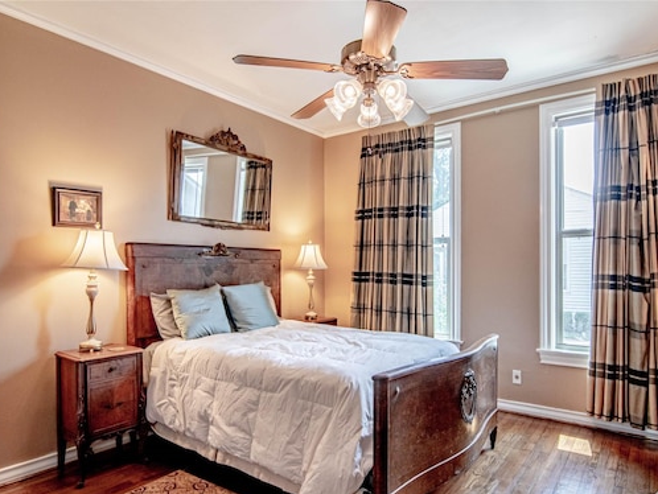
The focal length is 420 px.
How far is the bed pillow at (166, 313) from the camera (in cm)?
310.7
